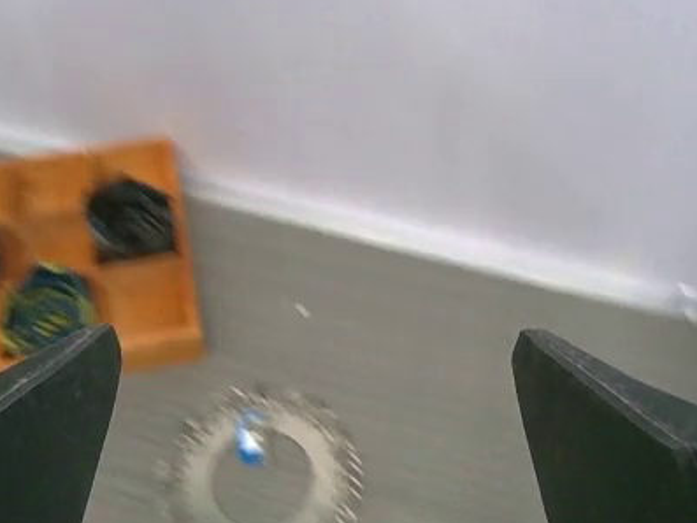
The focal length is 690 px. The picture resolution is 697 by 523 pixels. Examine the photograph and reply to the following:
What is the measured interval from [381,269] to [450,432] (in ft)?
0.61

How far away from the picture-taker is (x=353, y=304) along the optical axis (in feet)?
2.27

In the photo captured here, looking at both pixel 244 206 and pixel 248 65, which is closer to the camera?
pixel 248 65

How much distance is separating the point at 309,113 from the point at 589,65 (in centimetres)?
25.9

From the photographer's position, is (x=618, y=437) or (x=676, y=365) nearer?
(x=618, y=437)

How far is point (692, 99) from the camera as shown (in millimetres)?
560

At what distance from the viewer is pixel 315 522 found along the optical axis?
561 millimetres

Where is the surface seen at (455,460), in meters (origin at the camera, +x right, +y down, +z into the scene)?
(0.092, 0.172, 0.600)

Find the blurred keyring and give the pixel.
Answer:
[265,480]

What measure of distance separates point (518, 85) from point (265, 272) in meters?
0.31

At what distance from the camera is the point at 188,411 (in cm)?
61.3

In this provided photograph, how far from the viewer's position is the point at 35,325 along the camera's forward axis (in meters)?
0.61

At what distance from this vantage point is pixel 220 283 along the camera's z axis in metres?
0.70

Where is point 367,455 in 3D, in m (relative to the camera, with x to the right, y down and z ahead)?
(0.016, 0.168, 0.598)

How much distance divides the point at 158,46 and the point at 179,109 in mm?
76

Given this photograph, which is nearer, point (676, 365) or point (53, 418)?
point (53, 418)

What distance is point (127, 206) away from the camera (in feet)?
2.22

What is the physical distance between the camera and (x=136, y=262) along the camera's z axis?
65.2 cm
